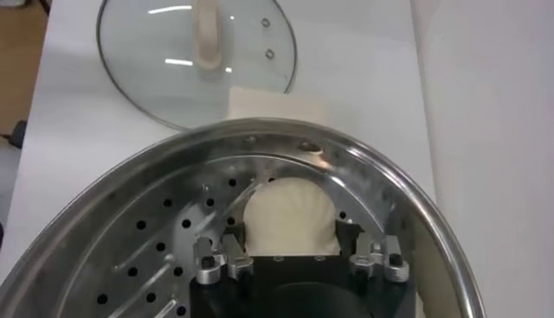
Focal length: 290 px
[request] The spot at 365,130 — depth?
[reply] Approximately 46.5 cm.
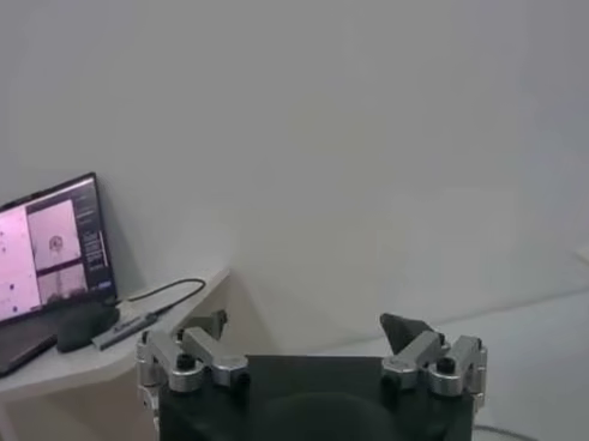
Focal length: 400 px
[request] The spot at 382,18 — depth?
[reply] Approximately 62.2 cm.
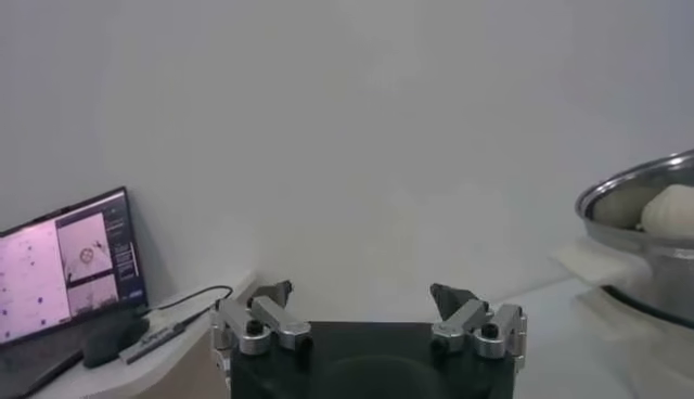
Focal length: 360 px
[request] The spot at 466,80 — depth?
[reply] Approximately 62.9 cm.
